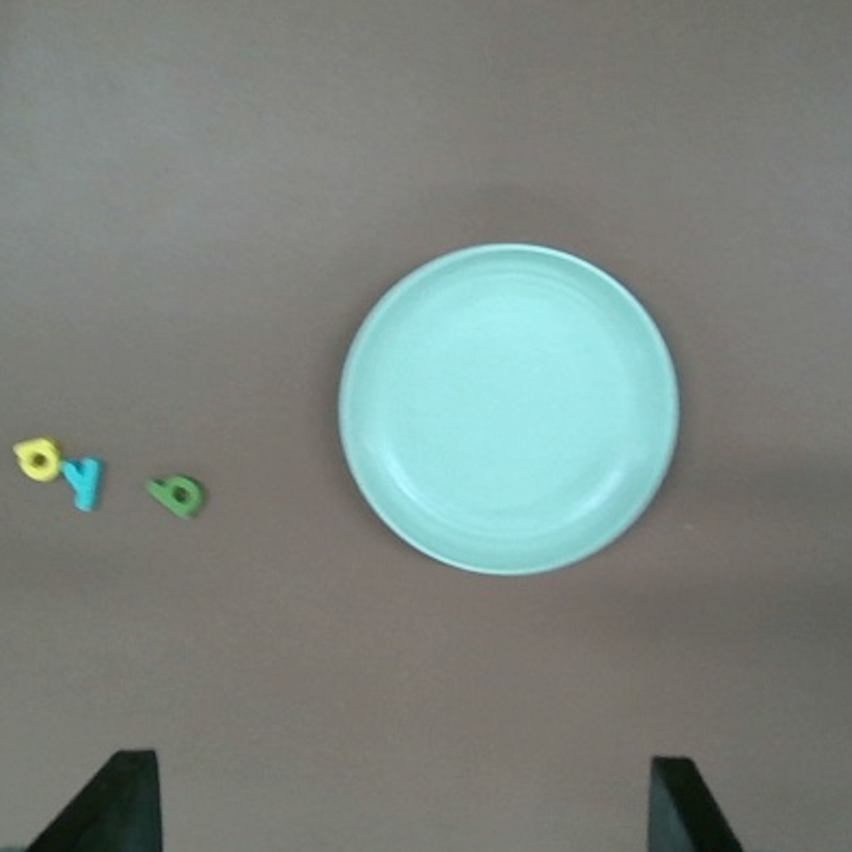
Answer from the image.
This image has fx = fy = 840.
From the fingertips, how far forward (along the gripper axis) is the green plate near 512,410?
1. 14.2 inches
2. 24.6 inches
1
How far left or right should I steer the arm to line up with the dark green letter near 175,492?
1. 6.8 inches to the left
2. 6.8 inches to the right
1
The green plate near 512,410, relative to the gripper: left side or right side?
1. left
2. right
2
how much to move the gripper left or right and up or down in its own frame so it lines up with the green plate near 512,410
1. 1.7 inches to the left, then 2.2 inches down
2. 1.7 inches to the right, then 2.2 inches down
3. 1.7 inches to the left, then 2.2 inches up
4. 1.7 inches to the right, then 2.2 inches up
4
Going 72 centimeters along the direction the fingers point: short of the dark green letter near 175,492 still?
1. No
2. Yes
1
